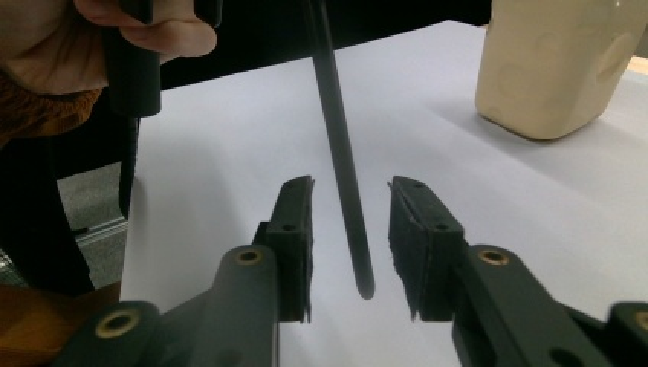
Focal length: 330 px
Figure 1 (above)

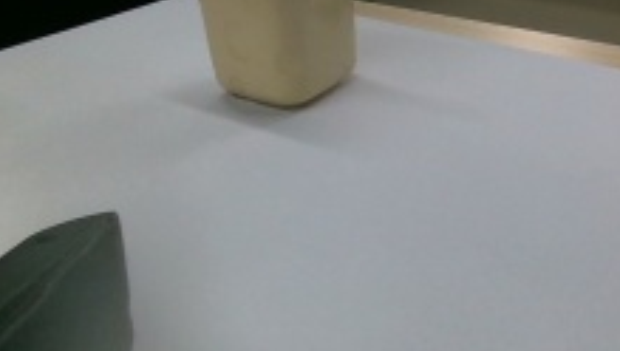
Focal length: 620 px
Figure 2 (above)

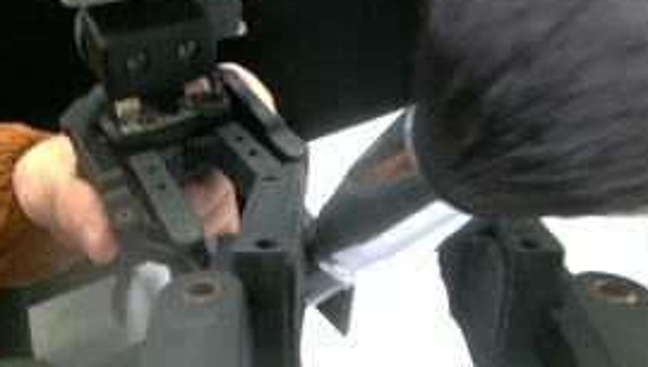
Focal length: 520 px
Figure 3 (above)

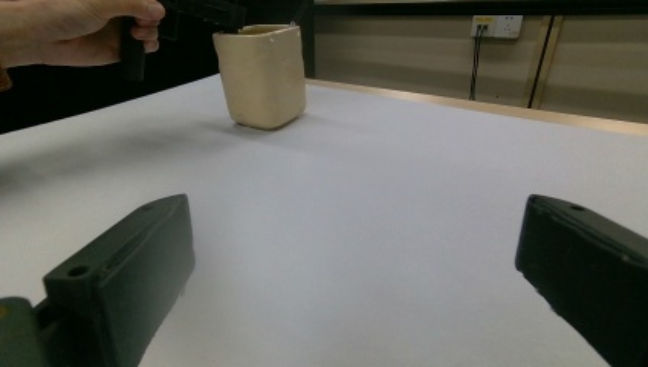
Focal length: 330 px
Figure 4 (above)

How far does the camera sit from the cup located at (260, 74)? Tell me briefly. Maybe 36.1 centimeters.
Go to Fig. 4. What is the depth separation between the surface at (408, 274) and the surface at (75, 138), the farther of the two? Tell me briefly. Depth difference is 23.2 centimeters.
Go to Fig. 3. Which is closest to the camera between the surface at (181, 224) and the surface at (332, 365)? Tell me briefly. Closer: the surface at (181, 224)
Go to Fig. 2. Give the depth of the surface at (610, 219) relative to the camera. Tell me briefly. The surface at (610, 219) sits about 27.1 centimeters away.
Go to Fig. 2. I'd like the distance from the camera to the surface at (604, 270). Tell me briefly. 24.4 centimeters, roughly.
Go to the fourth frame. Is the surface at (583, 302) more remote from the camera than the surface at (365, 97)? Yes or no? No.
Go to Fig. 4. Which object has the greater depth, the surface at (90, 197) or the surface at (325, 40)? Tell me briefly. I think the surface at (325, 40).
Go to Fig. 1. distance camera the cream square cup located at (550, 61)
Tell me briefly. Somewhere near 22.7 centimeters.
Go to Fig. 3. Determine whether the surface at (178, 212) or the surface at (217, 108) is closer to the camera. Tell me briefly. It's the surface at (178, 212).
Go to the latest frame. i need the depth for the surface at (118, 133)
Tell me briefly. It's roughly 43.1 centimeters from the lens.
